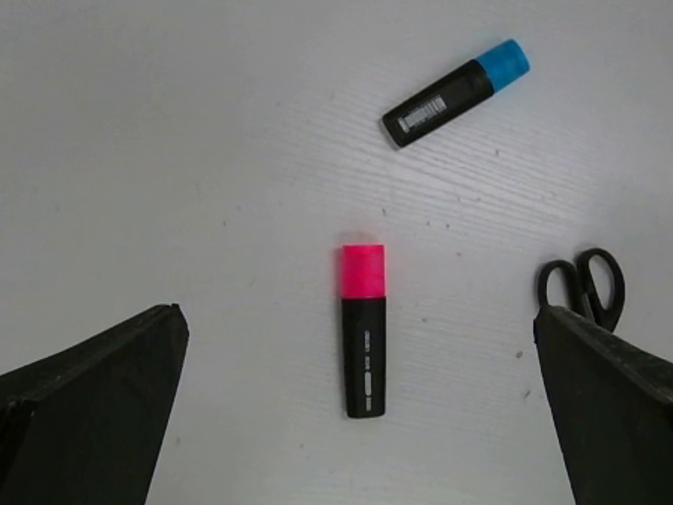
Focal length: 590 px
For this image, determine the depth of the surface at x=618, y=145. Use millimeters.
The surface at x=618, y=145 sits about 403 mm away.
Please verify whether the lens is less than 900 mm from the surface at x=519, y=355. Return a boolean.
True
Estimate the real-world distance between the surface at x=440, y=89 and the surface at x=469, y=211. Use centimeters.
Close to 8.0 cm.
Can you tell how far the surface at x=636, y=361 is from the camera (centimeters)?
Somewhere near 9.8 cm.
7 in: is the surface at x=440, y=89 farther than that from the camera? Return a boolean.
True
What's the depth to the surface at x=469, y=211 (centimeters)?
The depth is 38.0 cm.
